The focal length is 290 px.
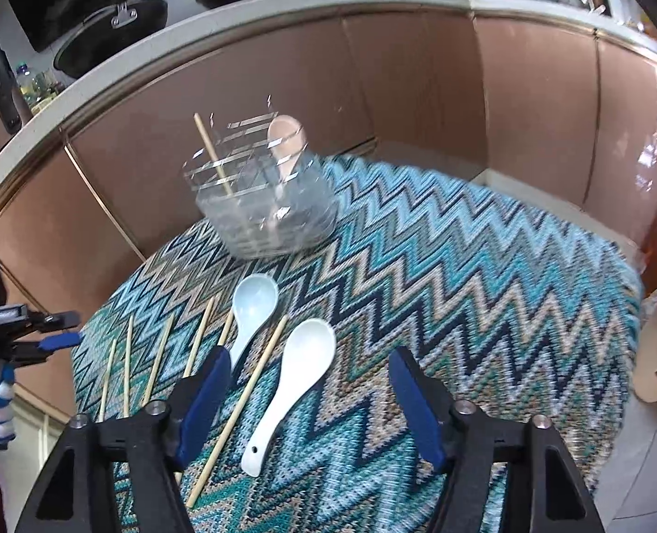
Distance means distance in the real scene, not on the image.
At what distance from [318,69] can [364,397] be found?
1.874 feet

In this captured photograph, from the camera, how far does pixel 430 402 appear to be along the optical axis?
0.250 feet

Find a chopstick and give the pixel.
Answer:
(239, 409)

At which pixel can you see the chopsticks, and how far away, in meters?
[157, 358], 0.262 meters

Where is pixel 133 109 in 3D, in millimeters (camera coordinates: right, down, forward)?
(-307, -259, 328)

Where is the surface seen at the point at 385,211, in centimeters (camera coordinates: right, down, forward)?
(7.2, -6.9, 34.9)

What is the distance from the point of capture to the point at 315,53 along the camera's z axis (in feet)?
1.50

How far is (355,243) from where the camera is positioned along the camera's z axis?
1.046 feet

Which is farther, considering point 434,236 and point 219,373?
point 434,236

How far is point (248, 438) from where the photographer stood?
0.614ft

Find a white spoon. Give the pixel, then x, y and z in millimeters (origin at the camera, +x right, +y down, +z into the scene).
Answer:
[289, 386], at (-30, 94, 210)

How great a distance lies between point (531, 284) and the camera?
0.709 ft

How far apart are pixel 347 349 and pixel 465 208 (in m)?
0.22

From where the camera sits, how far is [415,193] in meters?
0.36

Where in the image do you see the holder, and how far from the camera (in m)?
[264,196], 0.277 m

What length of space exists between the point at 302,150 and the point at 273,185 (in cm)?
4.5

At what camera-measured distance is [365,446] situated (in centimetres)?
16.5

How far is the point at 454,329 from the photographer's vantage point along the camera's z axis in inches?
8.35

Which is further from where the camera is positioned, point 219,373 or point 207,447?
point 207,447

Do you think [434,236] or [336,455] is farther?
[434,236]

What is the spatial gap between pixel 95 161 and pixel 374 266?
0.46 metres
